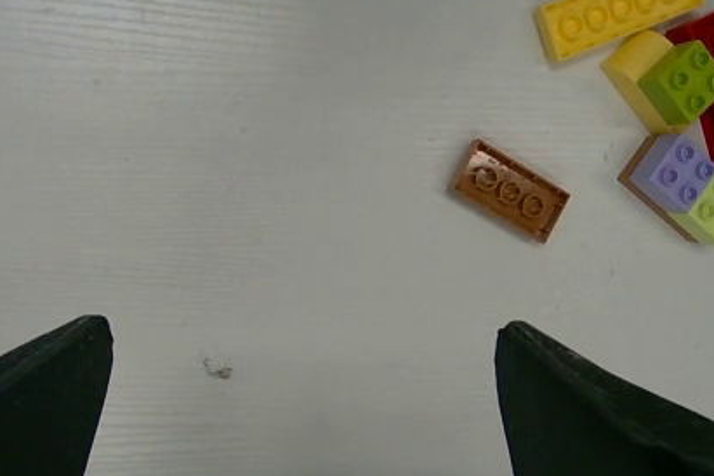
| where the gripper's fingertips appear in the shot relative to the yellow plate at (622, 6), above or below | Below |
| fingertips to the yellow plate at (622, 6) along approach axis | 0.260 m |
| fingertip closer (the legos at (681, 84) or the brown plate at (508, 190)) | The brown plate |
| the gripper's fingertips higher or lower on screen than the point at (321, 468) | Higher |
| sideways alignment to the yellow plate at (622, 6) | Right by 0.169 m |
